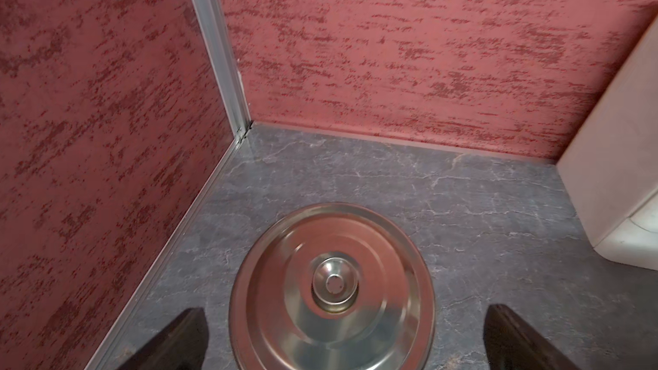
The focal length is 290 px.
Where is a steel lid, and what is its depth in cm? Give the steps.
Location: (332, 307)
Endpoints: (229, 308), (434, 308)
Apparent span = 434 − 229 = 205 px
Physical span ≈ 26.1 cm
Depth = focal length × physical span / apparent span = 290 × 26.1 / 205 = 36.9 cm
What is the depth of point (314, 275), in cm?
38.1
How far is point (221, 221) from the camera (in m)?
0.458
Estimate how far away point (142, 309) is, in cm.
36.9
